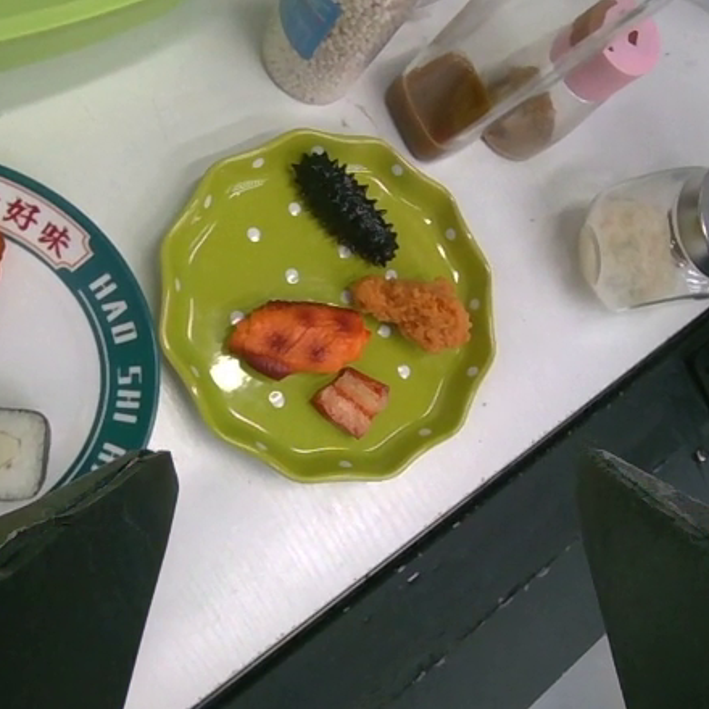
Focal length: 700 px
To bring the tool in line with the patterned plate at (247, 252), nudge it left.
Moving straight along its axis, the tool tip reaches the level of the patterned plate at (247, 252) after 21.4 cm.
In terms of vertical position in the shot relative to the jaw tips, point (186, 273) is further up.
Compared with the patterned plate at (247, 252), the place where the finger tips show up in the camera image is lower.
